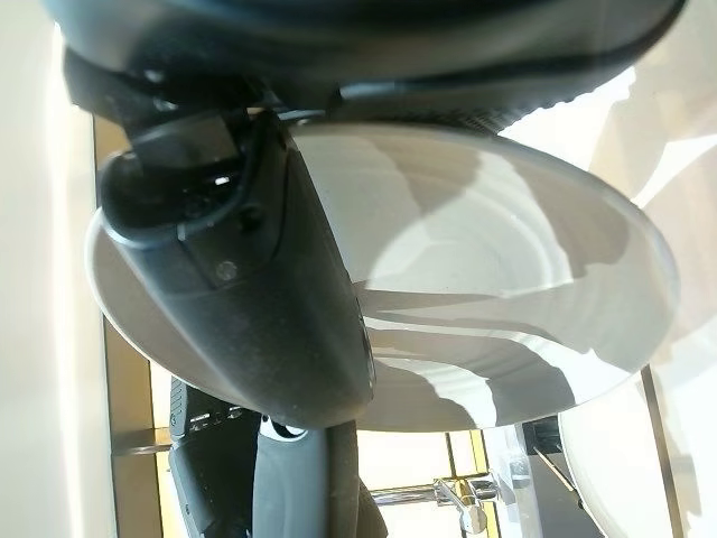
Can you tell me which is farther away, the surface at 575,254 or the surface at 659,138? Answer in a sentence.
Of the surface at 575,254 and the surface at 659,138, the one with the larger depth is the surface at 659,138.
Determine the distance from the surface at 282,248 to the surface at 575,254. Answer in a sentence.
The 3D distance between the surface at 282,248 and the surface at 575,254 comes to 89 millimetres.
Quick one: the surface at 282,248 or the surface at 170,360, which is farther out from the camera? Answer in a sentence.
Comparing the surface at 282,248 and the surface at 170,360, the more distant object is the surface at 170,360.
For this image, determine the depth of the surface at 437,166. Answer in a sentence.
The surface at 437,166 sits 81 millimetres from the camera.
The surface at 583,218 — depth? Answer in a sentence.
In this image, the depth of the surface at 583,218 is roughly 89 millimetres.
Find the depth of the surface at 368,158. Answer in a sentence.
In this image, the depth of the surface at 368,158 is roughly 82 millimetres.
